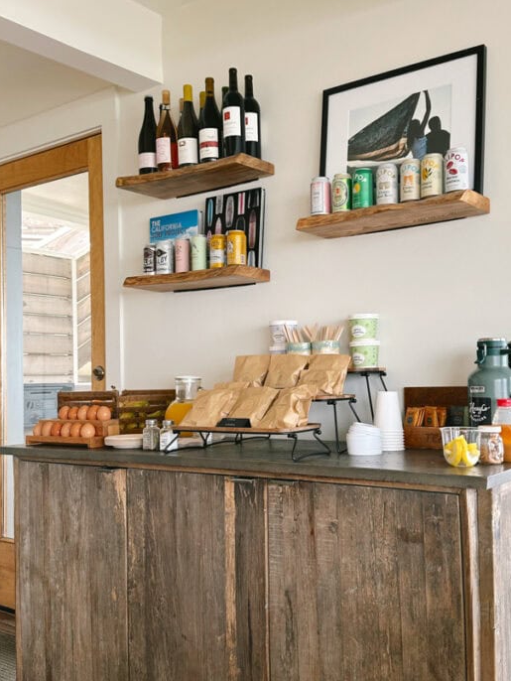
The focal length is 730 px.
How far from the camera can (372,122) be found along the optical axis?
2365 millimetres

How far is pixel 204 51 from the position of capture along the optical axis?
114 inches

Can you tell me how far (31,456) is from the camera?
2491mm

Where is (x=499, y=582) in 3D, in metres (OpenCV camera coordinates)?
(0.54, 0.53, 1.58)

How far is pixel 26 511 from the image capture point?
2531mm

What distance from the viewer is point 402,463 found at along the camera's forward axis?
1779 mm

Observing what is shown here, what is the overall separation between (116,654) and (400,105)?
6.27ft

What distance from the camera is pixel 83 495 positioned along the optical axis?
2334mm

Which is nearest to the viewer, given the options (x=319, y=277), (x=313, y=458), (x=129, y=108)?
(x=313, y=458)

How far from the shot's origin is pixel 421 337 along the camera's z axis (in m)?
2.25

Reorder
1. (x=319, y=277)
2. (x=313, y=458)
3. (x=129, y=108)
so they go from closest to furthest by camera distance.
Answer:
(x=313, y=458)
(x=319, y=277)
(x=129, y=108)

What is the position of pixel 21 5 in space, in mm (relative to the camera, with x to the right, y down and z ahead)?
(-797, -1142, 2587)

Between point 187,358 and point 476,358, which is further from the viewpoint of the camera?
point 187,358

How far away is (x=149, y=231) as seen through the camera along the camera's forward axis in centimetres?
302

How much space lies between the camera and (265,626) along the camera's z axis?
1.87 m

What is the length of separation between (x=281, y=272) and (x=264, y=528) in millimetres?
1035

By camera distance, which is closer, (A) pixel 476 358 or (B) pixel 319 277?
(A) pixel 476 358

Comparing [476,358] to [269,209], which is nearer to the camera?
[476,358]

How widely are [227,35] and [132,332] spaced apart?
1.22 metres

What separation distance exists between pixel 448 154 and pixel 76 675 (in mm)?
1974

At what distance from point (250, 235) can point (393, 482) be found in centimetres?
126

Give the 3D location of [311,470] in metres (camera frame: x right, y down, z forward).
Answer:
(0.13, 0.31, 1.76)

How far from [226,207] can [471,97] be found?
3.20ft
